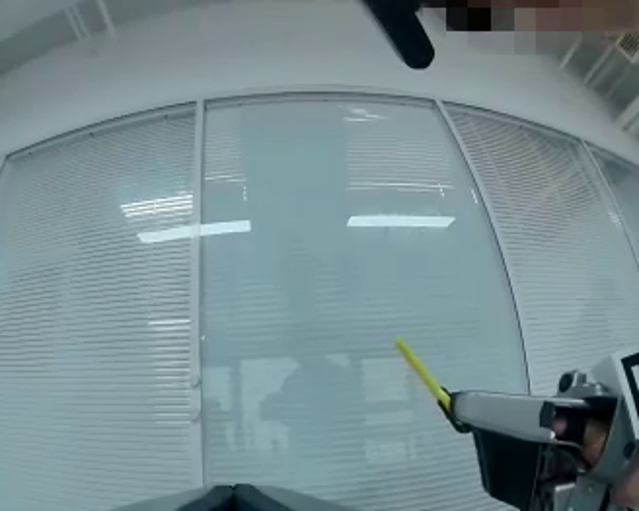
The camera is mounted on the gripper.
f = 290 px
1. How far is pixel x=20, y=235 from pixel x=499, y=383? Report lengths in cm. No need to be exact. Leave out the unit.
193
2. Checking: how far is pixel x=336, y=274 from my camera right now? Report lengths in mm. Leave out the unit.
960
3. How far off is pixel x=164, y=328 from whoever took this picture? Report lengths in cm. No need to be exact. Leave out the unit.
79
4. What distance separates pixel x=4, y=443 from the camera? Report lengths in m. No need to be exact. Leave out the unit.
0.49
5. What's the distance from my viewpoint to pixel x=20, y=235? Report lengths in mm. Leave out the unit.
875
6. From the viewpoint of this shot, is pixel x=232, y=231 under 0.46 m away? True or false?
False.
